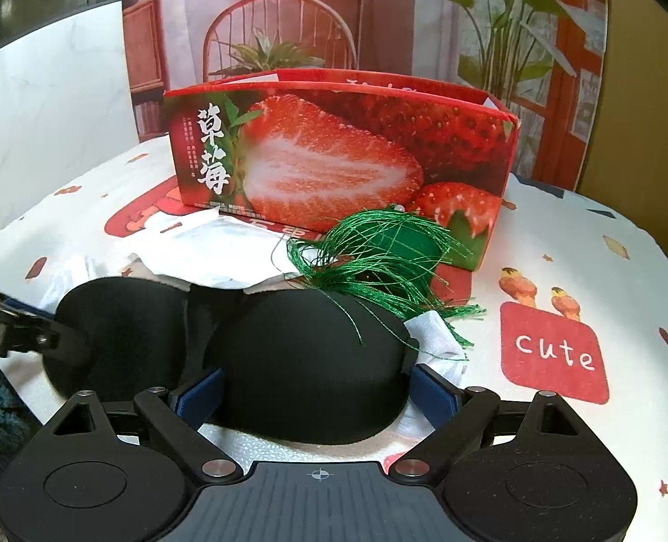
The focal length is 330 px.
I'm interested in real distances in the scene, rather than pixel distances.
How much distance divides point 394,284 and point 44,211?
1.735ft

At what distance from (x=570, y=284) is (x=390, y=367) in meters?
0.226

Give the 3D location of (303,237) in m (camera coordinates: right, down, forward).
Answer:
(-0.027, -0.030, 0.288)

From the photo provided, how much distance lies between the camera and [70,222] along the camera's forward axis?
12.81 inches

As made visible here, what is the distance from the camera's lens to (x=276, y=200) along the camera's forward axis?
28.9 cm

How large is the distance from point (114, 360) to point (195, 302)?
0.204 feet

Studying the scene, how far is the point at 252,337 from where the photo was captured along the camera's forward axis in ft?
0.526

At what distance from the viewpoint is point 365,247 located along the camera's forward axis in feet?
0.694

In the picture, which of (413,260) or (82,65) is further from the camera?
(82,65)

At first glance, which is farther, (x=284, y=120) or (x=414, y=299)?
(x=284, y=120)

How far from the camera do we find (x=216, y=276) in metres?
0.227

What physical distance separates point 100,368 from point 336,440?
14.1cm

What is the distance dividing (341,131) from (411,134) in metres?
0.052

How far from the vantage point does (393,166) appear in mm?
233

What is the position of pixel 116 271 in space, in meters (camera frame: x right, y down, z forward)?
(-0.191, -0.003, 0.246)

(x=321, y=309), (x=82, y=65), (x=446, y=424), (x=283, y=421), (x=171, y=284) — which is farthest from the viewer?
(x=82, y=65)

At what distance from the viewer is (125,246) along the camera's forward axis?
277 mm

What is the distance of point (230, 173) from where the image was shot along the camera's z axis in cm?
28.9

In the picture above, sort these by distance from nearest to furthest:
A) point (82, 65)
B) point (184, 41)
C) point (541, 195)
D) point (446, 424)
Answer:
point (446, 424) → point (541, 195) → point (184, 41) → point (82, 65)

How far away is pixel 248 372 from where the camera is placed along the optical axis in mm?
149

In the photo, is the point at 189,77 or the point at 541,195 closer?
the point at 541,195

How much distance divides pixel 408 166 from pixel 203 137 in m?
0.188

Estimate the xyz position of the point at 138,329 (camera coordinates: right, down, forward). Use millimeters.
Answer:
(-114, 32, 165)
